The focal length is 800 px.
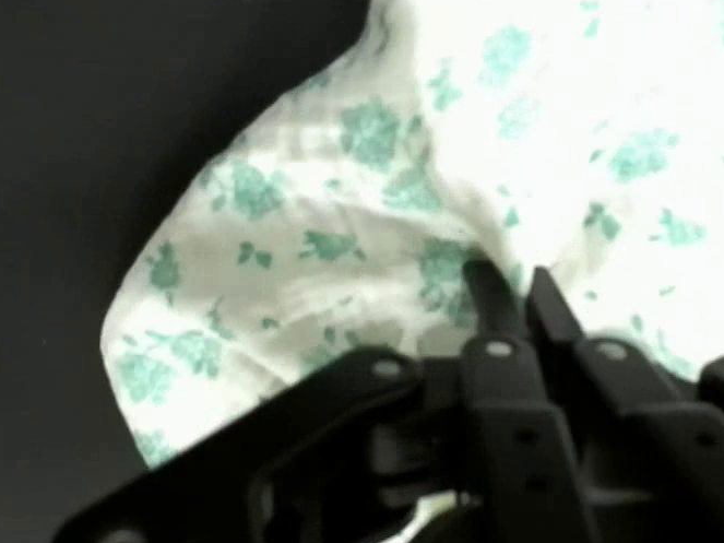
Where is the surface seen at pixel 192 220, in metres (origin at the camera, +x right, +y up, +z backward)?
(-0.036, 0.011, -0.173)

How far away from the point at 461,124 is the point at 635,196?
3.9 centimetres

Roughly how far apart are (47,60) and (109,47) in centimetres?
1.5

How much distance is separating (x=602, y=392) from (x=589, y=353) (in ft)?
0.04

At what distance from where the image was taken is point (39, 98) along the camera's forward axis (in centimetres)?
18.5

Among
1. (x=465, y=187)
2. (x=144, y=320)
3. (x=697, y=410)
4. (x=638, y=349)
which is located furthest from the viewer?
(x=144, y=320)

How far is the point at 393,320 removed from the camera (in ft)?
0.56

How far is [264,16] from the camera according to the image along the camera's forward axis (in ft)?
0.57

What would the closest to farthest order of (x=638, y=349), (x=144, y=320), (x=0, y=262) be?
(x=638, y=349), (x=144, y=320), (x=0, y=262)

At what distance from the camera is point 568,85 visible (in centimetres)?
15.8

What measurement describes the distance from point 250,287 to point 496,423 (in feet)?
0.28

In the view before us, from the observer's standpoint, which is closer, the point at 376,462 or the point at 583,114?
the point at 376,462

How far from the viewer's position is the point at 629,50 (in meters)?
0.16

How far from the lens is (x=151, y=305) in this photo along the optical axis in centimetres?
17.9

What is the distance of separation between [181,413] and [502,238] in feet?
0.27

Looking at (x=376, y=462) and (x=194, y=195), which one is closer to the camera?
(x=376, y=462)

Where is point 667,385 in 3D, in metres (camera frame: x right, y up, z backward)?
(0.045, -0.017, -0.119)

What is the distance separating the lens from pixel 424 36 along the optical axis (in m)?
0.15

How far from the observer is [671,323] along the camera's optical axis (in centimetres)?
16.2

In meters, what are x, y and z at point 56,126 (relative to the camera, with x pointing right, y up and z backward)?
(-0.072, 0.034, -0.188)

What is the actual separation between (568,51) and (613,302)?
0.05m

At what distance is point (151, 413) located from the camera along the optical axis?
0.602 feet

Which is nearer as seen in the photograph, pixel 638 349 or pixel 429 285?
pixel 638 349
